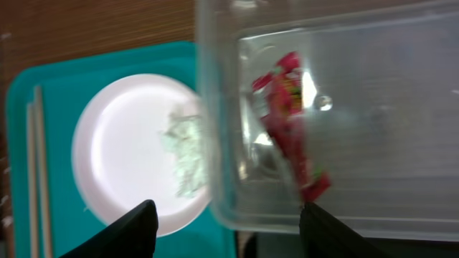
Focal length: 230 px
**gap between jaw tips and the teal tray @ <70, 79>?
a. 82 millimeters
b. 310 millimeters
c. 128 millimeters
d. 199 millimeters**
b

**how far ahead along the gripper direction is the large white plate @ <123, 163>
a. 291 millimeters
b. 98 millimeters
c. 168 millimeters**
c

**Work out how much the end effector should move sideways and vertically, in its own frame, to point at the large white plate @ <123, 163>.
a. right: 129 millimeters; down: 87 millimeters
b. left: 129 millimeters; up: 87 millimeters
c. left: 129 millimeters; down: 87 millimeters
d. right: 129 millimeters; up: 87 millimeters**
c

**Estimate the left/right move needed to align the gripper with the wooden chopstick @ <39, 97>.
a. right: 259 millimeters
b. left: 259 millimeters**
b

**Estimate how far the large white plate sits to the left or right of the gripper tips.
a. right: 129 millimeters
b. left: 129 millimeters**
b

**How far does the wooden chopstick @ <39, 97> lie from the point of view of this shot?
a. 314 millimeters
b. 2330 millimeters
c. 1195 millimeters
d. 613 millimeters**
a

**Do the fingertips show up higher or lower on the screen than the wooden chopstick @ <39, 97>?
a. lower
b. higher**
a

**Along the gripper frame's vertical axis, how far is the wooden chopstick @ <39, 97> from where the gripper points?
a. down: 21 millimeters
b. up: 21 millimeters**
a

